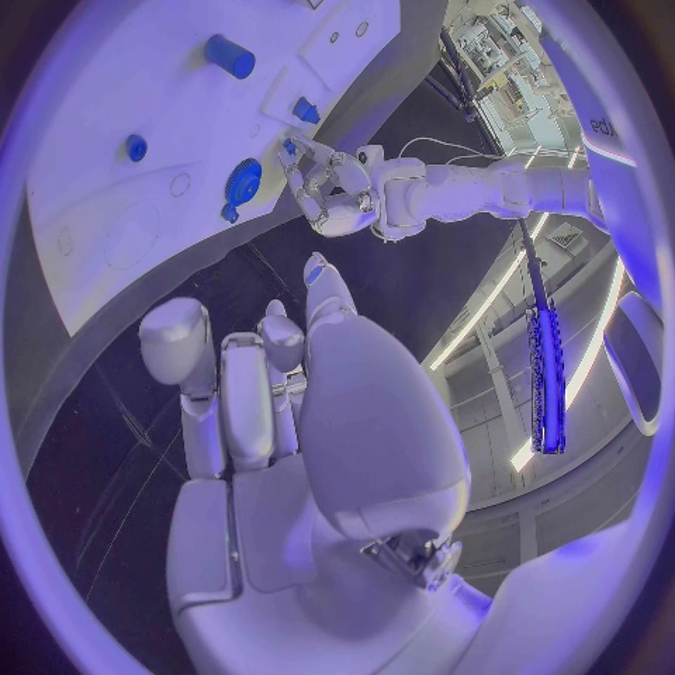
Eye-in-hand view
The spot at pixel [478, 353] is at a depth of 241.2 cm.
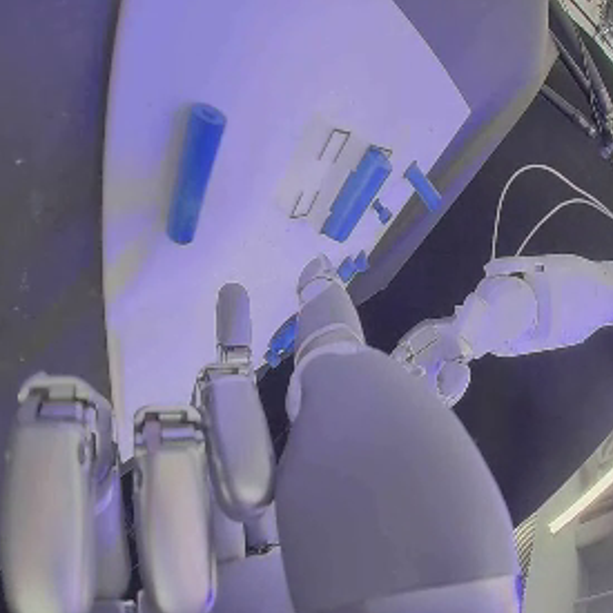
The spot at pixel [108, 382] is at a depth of 17.6 cm.
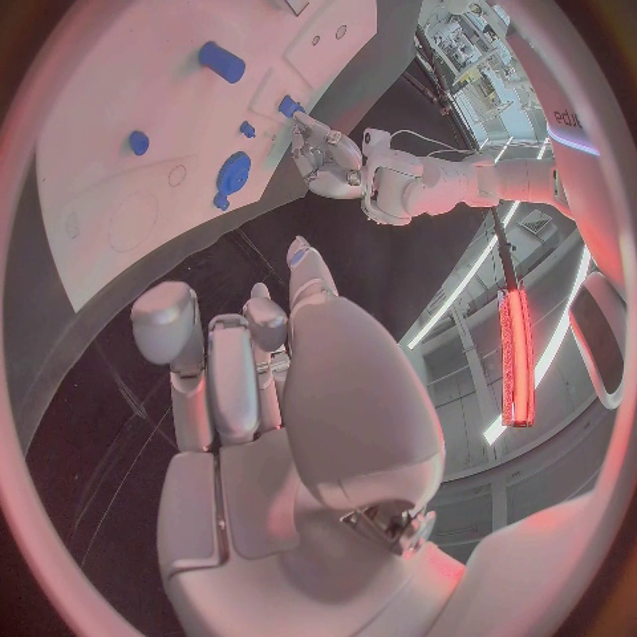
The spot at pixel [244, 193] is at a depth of 31.3 cm.
